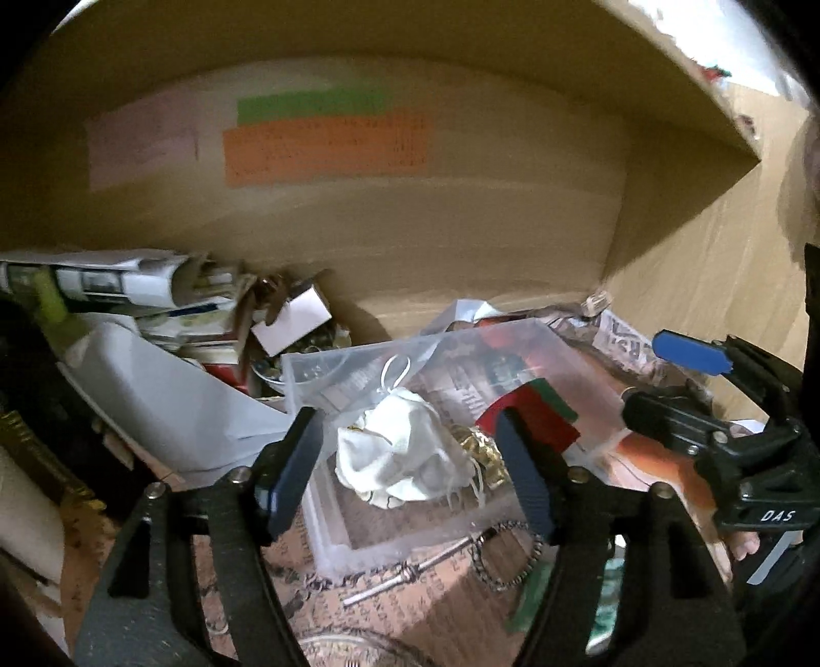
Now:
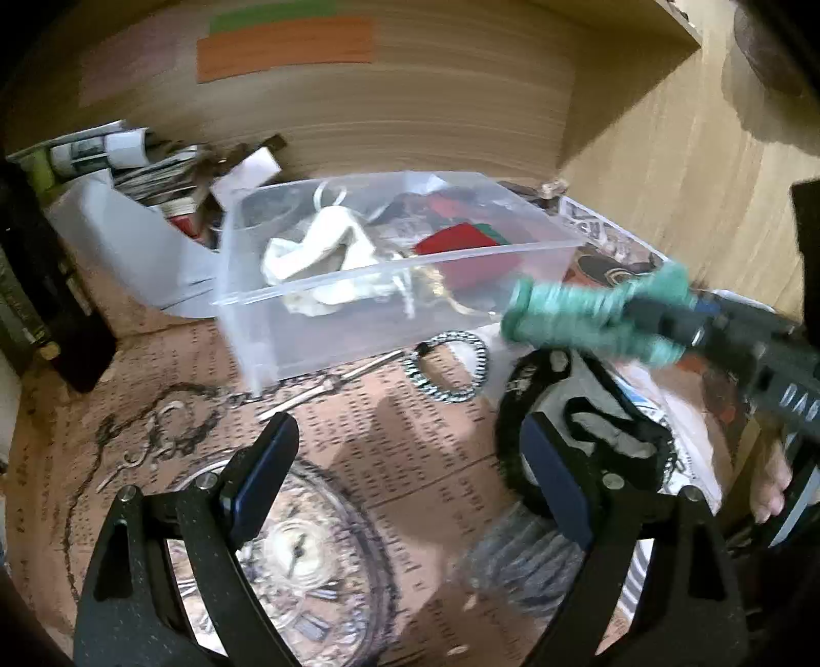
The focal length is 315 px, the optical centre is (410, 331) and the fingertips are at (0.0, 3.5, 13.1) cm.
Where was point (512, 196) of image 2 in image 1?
[569, 351]
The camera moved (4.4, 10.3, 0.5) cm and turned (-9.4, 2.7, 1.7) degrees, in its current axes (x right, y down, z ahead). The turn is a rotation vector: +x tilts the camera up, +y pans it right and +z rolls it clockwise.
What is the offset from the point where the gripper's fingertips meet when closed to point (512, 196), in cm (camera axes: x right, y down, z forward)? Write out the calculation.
Same point in image 1: (569, 351)
Lens distortion: too large to triangulate
Depth by eye ≈ 26.6 cm
Right of the camera ≈ 9.6 cm
Down from the camera ≈ -12.7 cm
From the fingertips = (right, down, depth) − fingertips = (9.6, -12.7, 26.6) − (0.0, 3.5, 13.1) = (9.6, -16.2, 13.5) cm
Between the fingers? no
